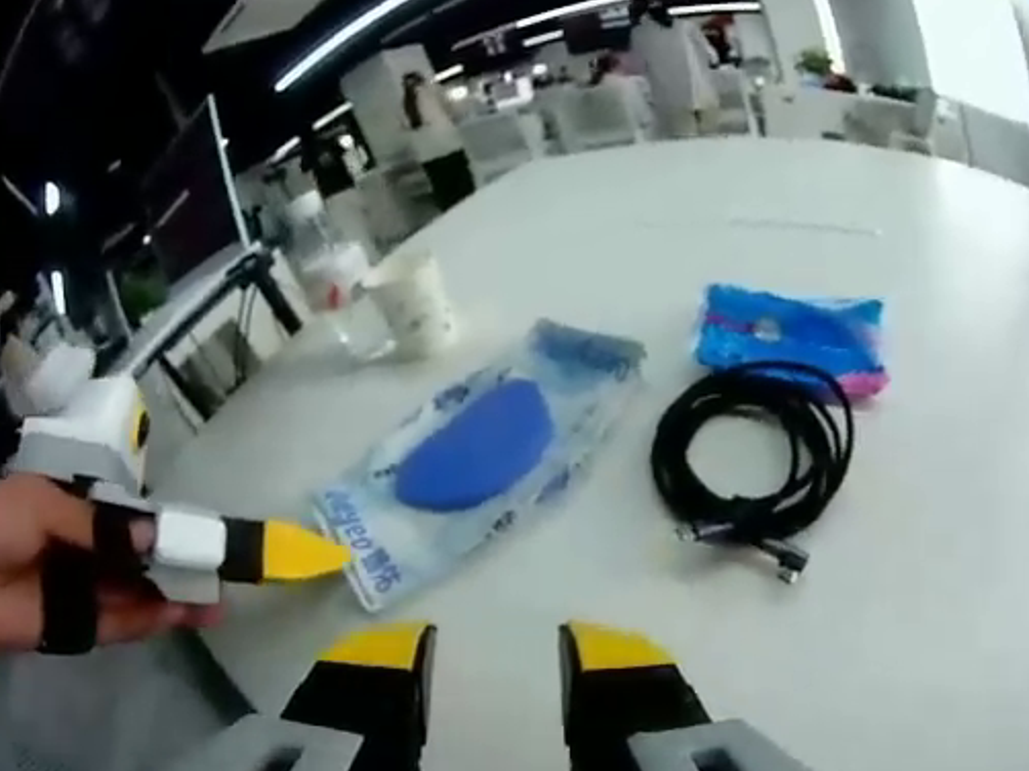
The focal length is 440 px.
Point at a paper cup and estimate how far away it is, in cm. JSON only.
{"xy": [408, 294], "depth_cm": 34.1}
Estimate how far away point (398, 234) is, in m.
3.691
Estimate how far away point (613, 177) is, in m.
0.666
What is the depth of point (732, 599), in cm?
14.8
